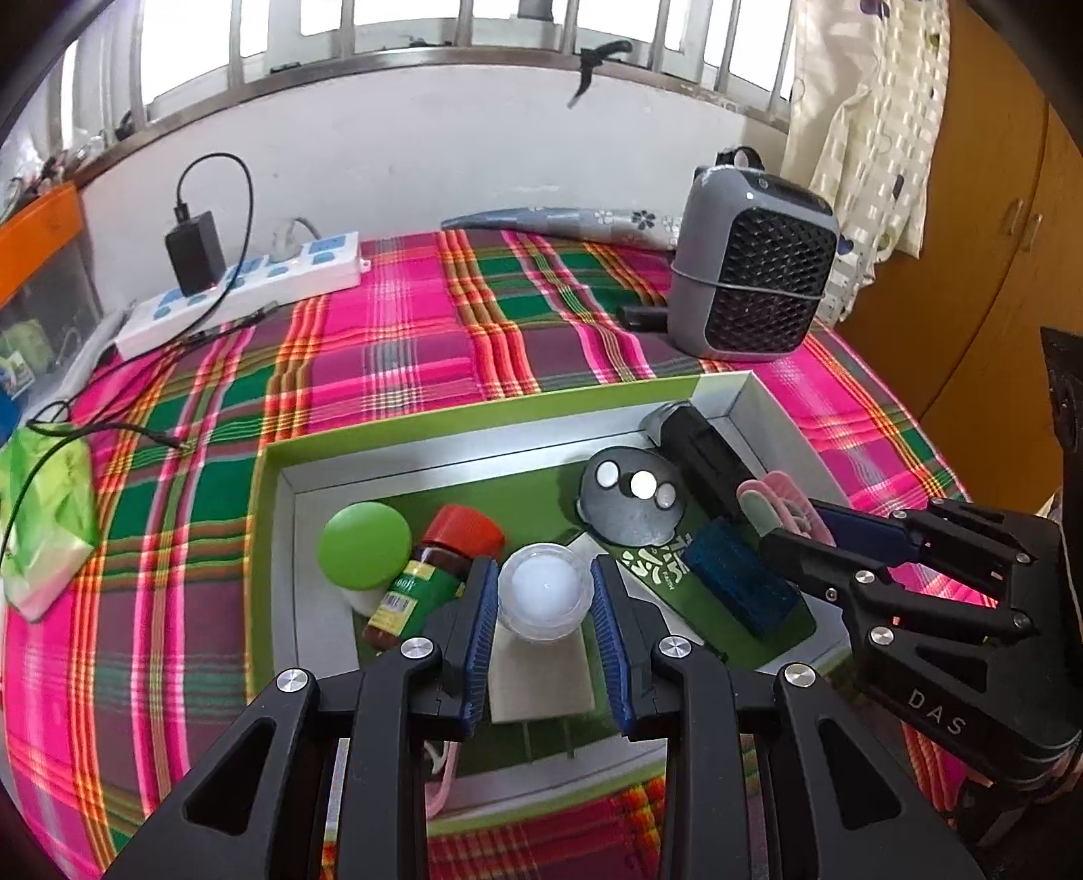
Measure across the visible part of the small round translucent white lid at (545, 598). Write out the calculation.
Actual size: about 2.8 cm
Opposite edges: (545, 543), (545, 641)
Size in pixels = 641 - 543 = 98 px
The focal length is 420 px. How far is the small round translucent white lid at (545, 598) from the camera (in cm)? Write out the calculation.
Depth = focal length * actual size / size in pixels = 420 * 2.8 / 98 = 12.0 cm
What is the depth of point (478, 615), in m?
0.093
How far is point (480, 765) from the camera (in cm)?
11.0
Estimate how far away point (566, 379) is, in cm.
23.7
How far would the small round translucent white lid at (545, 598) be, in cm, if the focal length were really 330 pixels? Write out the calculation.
Depth = focal length * actual size / size in pixels = 330 * 2.8 / 98 = 9.4 cm
